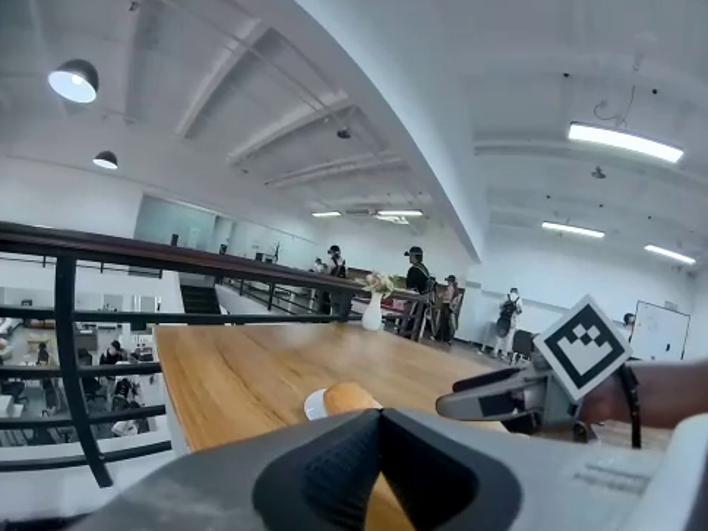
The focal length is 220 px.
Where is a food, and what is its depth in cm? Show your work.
Pixel: (345, 397)
Edges: (323, 401), (368, 393)
Span in pixels = √((368 − 323)² + (401 − 393)²) = 46 px
Actual span ≈ 7.7 cm
Depth = focal length × actual span / span in pixels = 220 × 7.7 / 46 = 36.8 cm
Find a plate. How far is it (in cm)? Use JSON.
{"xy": [313, 407], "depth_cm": 36.3}
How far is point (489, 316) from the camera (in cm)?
486.0
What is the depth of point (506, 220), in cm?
457.3
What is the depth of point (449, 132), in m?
2.06
